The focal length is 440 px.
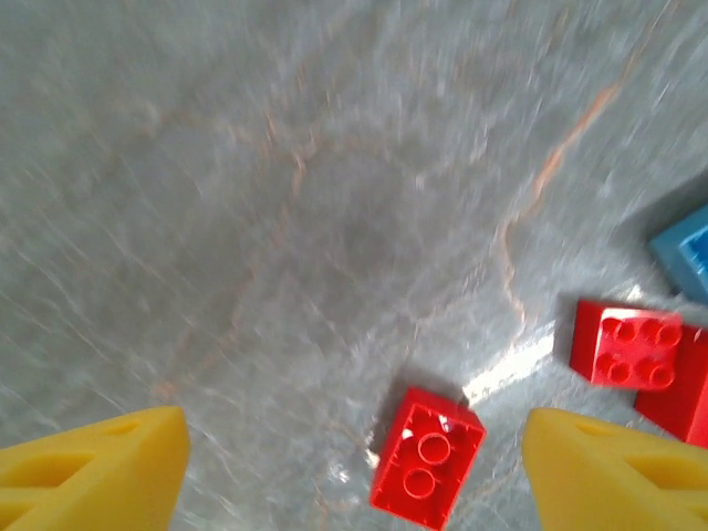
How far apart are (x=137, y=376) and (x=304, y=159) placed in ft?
0.415

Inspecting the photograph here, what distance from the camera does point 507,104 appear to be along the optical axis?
0.601ft

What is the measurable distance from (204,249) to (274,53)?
91 mm

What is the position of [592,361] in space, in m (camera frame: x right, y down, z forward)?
(0.098, 0.038, 0.174)

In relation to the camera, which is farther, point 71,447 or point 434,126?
point 434,126

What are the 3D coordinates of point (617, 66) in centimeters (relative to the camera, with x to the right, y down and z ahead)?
(11.2, -8.3, 18.0)

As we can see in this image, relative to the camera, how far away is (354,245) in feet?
0.628

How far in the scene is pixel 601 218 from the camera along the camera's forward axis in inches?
7.29

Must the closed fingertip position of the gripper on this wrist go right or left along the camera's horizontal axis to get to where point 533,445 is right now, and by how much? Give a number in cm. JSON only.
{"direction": "right", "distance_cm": 3.7}

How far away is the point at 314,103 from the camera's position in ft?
0.614

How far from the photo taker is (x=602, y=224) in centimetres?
18.5

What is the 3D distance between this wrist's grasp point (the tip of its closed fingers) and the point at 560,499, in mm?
41

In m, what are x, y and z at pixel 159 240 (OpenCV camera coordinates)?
(-0.085, -0.012, 0.196)

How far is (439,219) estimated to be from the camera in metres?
0.189

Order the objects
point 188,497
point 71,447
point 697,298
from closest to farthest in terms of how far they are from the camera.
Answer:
point 71,447 < point 697,298 < point 188,497

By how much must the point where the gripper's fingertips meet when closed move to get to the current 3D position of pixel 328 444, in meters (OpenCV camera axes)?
(-0.011, 0.047, 0.106)

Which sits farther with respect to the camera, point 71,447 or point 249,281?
point 249,281

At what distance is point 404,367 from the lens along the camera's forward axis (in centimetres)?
19.5

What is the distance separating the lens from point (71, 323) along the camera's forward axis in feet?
0.659

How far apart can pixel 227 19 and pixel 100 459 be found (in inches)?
7.15

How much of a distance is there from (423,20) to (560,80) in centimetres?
6.3

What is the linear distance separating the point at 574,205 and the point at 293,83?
13.2 centimetres

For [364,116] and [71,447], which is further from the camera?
[364,116]

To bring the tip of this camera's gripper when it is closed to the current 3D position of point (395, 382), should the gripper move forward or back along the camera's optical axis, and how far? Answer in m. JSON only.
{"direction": "forward", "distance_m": 0.102}

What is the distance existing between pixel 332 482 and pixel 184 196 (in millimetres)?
147

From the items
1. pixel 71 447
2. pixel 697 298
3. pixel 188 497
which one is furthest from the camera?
pixel 188 497

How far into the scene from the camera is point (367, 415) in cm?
19.8
